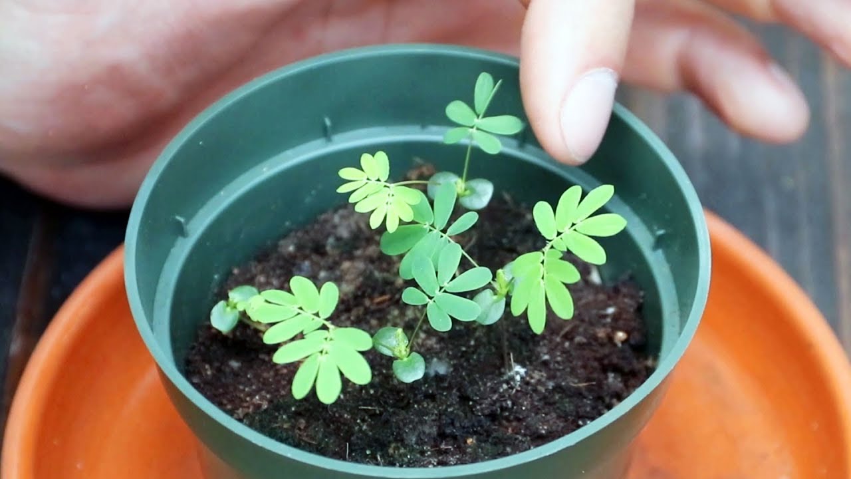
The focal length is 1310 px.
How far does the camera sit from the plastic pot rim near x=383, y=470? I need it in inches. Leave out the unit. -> 8
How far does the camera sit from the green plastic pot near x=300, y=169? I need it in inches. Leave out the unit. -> 10
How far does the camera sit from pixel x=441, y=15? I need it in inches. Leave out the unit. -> 13
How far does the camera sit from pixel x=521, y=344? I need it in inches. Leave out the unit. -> 10
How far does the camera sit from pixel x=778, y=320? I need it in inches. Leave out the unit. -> 11
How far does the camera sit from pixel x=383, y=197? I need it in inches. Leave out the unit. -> 9
